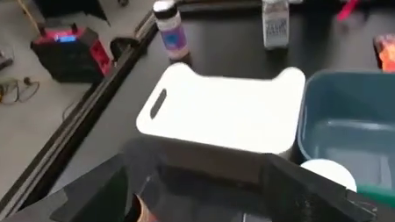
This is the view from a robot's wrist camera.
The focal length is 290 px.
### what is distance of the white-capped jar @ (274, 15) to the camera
47.9 cm

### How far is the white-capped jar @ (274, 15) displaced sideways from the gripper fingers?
Right: 16.6 cm

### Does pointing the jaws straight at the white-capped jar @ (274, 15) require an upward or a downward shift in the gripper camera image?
Up

